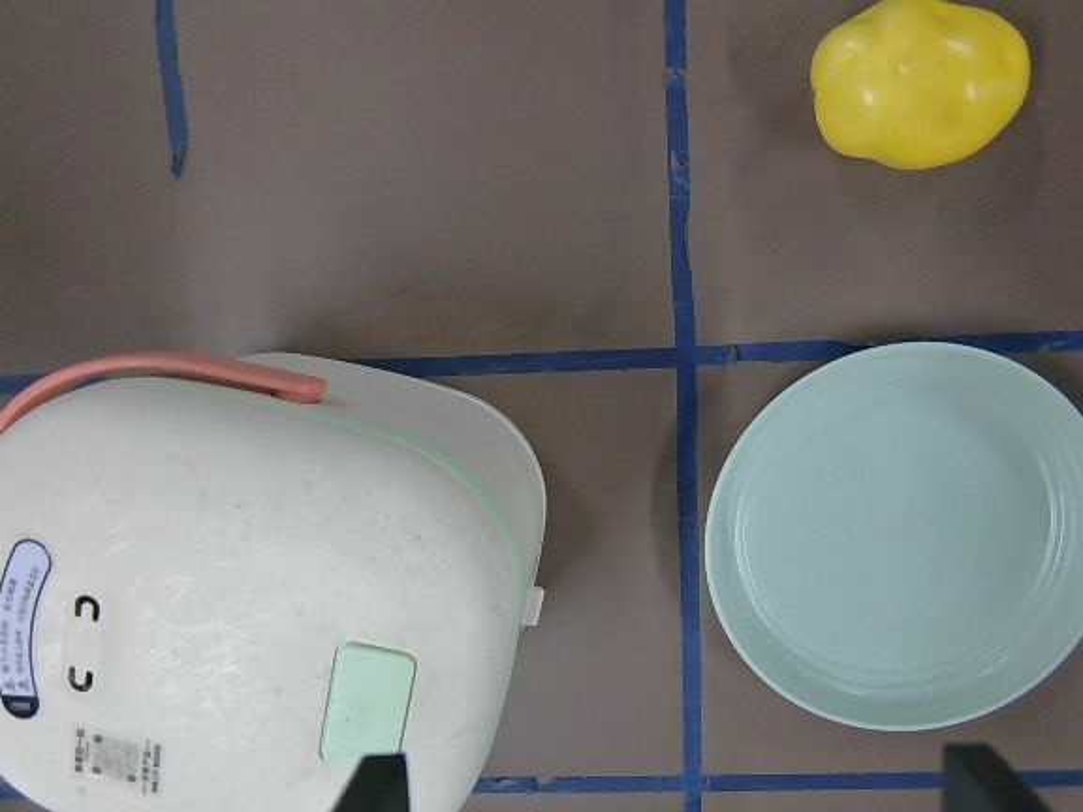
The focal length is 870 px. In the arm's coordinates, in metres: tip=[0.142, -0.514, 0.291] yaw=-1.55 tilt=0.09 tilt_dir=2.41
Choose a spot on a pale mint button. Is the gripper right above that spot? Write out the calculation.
Pale mint button: at (373, 677)
Where the gripper would land: (664, 475)
Error right in the image ≈ -0.094 m
Error up in the image ≈ -0.030 m
Image right, in the arm's axes = (cos(yaw), sin(yaw)) = (cos(-1.55), sin(-1.55)) = (0.021, -1.000)
Image up, in the arm's axes = (-sin(yaw), cos(yaw)) = (1.000, 0.021)
Move = error right × image right + error up × image up = -0.094 × (0.021, -1.000) + (-0.030) × (1.000, 0.021) = (-0.032, 0.093) m
New position = tip + move = (0.142, -0.514) + (-0.032, 0.093) = (0.110, -0.421) m
Length of the move = √((-0.032)² + 0.093²) = 0.098 m
Lined up (within 0.02 m)? 0.098 ≥ 0.02, so no
